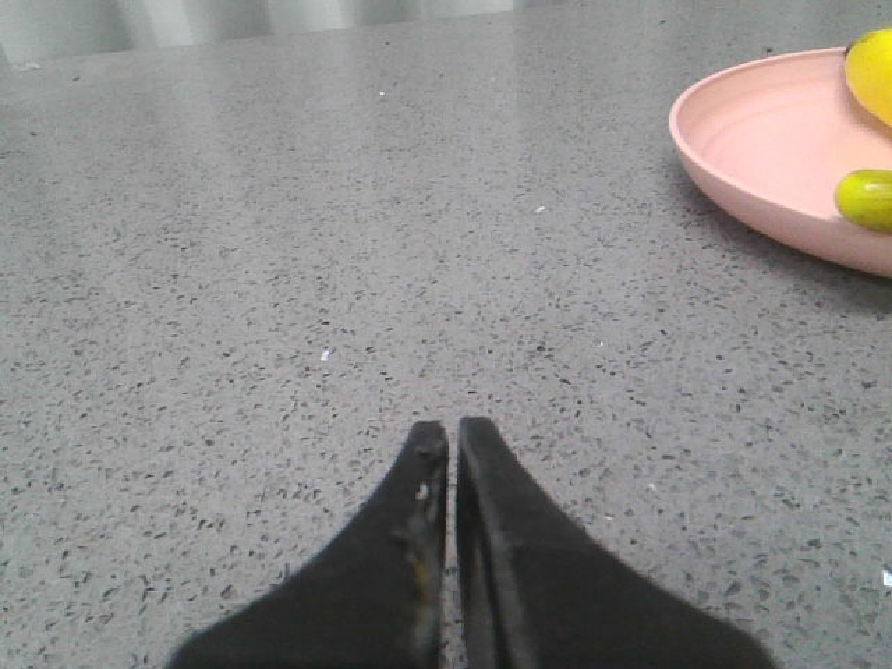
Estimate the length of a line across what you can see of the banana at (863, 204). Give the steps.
Real size: about 1.5 cm
Endpoints: (863, 170), (863, 226)
Apparent size = 226 - 170 = 56 px
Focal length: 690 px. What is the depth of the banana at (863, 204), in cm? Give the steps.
Depth = focal length * real size / apparent size = 690 * 1.5 / 56 = 18.5 cm
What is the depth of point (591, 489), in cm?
17.0
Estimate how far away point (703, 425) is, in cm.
18.4
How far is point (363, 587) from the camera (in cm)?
6.4
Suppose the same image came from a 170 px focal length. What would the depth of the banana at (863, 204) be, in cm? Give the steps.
Depth = focal length * real size / apparent size = 170 * 1.5 / 56 = 4.6 cm
